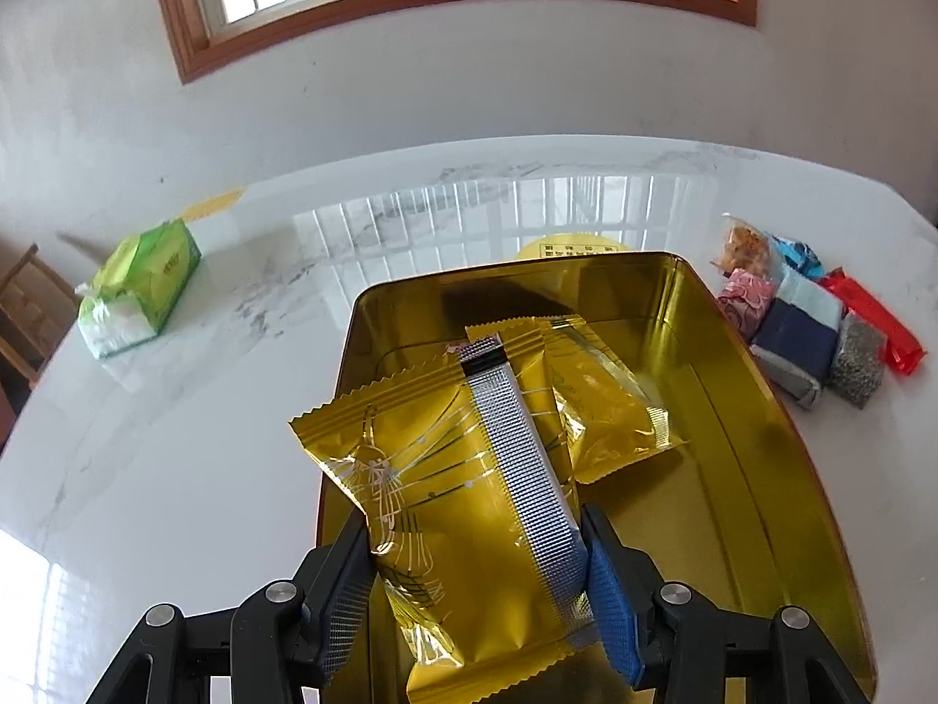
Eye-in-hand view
With fingers that open to 80 millimeters, is the gold foil packet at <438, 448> too wide for the gripper to close around it? Return JSON.
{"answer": false}
Horizontal position check: is the green tissue pack right or left of the gold foil packet in the image? Return JSON.
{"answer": "left"}
The green tissue pack doesn't move. Which way, right or left, does the gold tin at <732, 511> need to travel in the image to reach it? Return JSON.
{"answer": "left"}
